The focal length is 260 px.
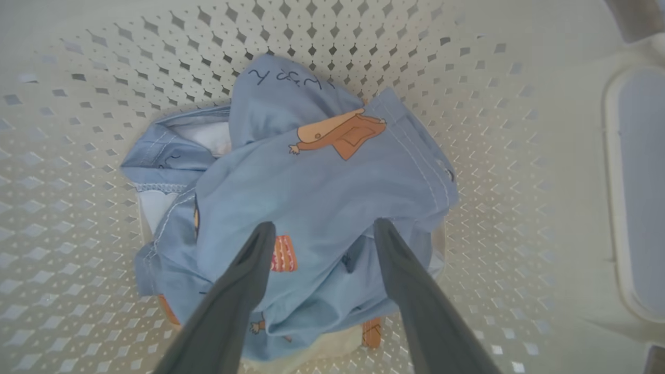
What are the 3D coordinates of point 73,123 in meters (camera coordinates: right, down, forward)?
(-0.128, -0.029, 0.124)

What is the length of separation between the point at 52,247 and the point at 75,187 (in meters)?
0.033

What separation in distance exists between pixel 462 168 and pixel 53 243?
0.237m

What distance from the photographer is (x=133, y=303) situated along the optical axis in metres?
0.172

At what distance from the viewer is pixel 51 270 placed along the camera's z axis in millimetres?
129

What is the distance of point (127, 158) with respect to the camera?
16.4 cm

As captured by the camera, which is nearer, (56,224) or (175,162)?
(56,224)

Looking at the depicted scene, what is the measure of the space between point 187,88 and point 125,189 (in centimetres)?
9.1

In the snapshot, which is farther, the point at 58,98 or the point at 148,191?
the point at 148,191

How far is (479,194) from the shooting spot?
156 millimetres

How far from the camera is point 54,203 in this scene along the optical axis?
132 millimetres

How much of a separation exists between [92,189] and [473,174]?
9.08 inches

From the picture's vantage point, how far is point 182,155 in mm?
174

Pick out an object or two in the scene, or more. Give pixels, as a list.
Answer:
- basket [494, 129]
- clothes [322, 156]
- handle [630, 198]

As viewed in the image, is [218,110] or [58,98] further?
[218,110]

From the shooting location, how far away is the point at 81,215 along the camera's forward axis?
0.146 meters

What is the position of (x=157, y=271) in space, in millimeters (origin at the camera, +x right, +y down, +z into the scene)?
(-114, 60, 168)

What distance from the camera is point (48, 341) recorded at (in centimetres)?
12.1
